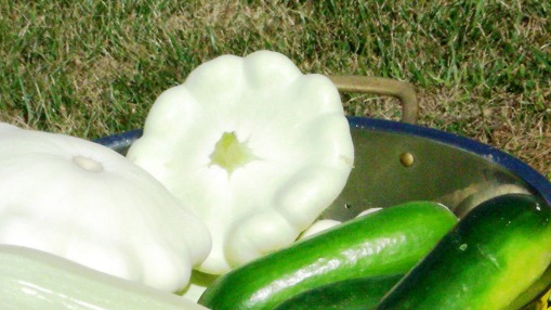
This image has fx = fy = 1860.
Q: does the camera sit more than 230 centimetres from the dark green cucumber near 332,258
(A) No (B) Yes
A: (A)
Q: does the camera sit more than 60 centimetres from the spot at 492,166
(A) No (B) Yes
A: (B)
Q: does the camera sit more than 200 centimetres from the spot at 530,256
(A) Yes (B) No
A: (B)
Q: does the camera sit more than 270 centimetres from the spot at 275,147
(A) Yes (B) No
A: (B)
Q: does the camera sit more than 60 centimetres from the spot at 380,244
(A) Yes (B) No
A: (A)
Q: The dark green cucumber near 332,258 is how far from the spot at 530,256?
(A) 2 centimetres (B) 4 centimetres (C) 12 centimetres (D) 7 centimetres
A: (C)
Q: Distance between the spot at 275,147 and the spot at 492,166 please
(A) 41 centimetres (B) 23 centimetres (C) 7 centimetres (D) 13 centimetres
A: (D)
